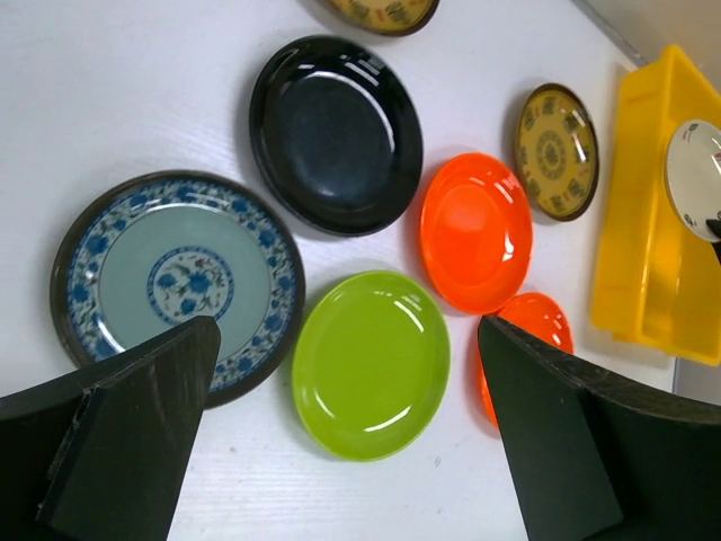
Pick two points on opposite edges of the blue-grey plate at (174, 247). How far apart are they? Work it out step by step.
Real span ≈ 14.9 cm
Edges: (63, 243), (300, 318)
Span in pixels = sqrt((300 - 63)^2 + (318 - 243)^2) = 249 px
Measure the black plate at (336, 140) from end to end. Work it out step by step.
Real span ≈ 14.6 cm
Edges: (336, 37), (336, 232)
Span in pixels = 232 - 37 = 195 px
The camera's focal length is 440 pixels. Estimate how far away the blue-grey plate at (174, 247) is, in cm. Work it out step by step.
Depth = focal length * real span / span in pixels = 440 * 14.9 / 249 = 26.3 cm
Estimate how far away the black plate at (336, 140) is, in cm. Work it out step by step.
Depth = focal length * real span / span in pixels = 440 * 14.6 / 195 = 32.9 cm
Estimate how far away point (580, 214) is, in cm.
50.1
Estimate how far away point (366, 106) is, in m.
0.35
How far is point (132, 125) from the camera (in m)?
0.27
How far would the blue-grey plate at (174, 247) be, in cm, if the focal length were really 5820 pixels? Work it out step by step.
Depth = focal length * real span / span in pixels = 5820 * 14.9 / 249 = 348.3 cm
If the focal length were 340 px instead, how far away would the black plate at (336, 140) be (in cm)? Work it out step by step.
Depth = focal length * real span / span in pixels = 340 * 14.6 / 195 = 25.5 cm
